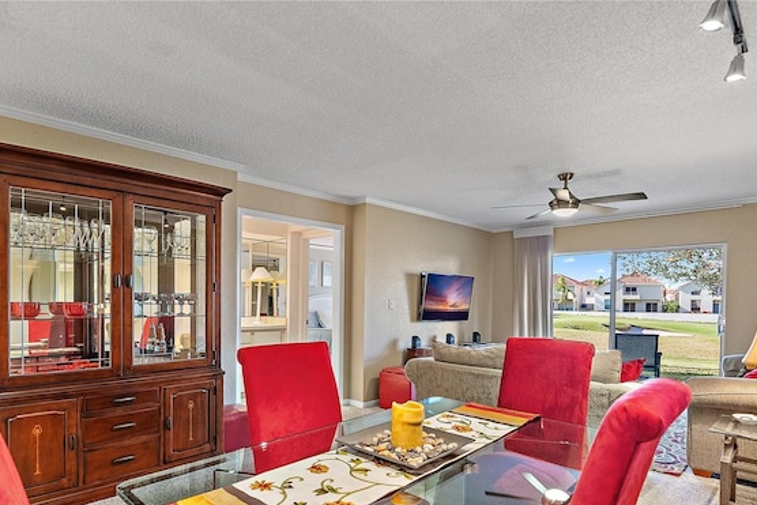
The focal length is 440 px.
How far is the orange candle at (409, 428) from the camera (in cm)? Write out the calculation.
Edges: (407, 401), (407, 449)
Real size ≈ 18.5 cm
Size in pixels = 449 - 401 = 48 px
Depth = focal length · real size / size in pixels = 440 · 18.5 / 48 = 169.6 cm
